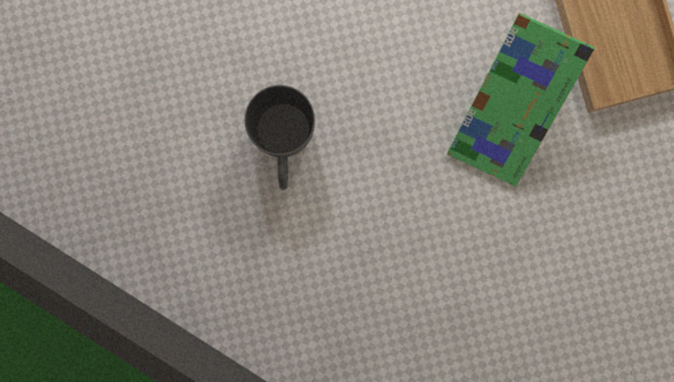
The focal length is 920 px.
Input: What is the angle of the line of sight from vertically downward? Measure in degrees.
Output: around 4 degrees
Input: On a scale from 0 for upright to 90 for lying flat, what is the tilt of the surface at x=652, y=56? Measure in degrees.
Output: around 90 degrees
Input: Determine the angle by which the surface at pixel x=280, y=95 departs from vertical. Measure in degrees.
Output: around 6 degrees
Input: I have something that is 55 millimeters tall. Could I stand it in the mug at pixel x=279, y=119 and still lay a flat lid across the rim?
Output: yes
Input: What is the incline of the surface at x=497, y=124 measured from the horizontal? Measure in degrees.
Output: around 33 degrees
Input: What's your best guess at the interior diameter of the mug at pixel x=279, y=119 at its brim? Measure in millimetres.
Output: around 78 millimeters
